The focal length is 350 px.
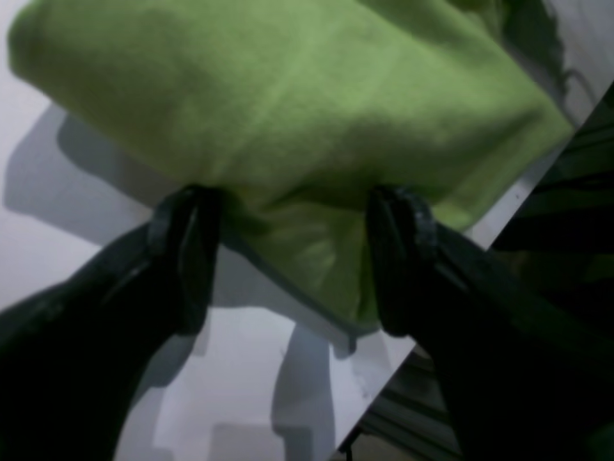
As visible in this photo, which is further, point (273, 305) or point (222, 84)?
point (273, 305)

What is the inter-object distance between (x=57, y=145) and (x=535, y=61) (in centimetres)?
23.3

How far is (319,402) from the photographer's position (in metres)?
0.123

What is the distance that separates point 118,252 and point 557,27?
0.859ft

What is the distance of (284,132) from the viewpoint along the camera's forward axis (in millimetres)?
83

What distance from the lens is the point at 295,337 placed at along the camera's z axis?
0.121m

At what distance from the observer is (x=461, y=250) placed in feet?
0.246

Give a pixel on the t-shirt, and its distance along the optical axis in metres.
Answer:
[275, 109], 0.081 metres

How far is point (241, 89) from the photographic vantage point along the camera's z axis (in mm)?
79

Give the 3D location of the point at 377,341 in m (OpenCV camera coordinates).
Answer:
(0.027, 0.043, 0.136)

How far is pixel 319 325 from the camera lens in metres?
0.125

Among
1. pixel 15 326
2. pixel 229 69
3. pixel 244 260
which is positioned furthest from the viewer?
pixel 244 260

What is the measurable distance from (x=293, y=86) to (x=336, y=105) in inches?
0.44

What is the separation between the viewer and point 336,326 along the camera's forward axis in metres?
0.129

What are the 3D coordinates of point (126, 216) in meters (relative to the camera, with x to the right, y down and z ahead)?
(-0.052, -0.004, 0.099)

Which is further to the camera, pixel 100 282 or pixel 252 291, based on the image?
pixel 252 291

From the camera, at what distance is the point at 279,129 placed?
8.3 centimetres

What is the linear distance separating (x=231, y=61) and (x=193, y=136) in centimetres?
1.9
